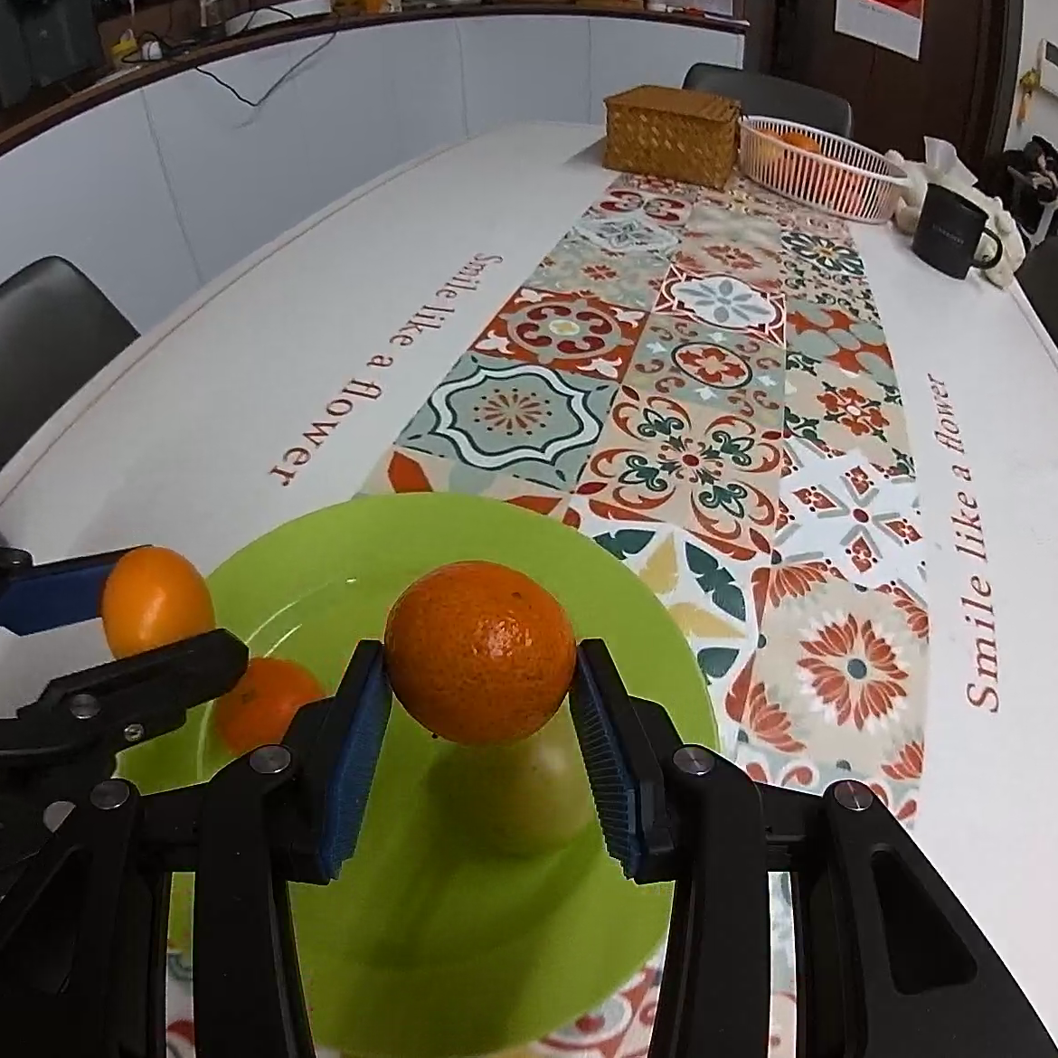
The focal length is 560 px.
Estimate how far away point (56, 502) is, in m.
0.289
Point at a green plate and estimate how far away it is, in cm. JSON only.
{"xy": [439, 945], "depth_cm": 13.8}
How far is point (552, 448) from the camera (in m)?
0.284
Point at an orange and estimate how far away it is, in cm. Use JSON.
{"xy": [479, 643], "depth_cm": 10.5}
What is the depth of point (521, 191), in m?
0.548
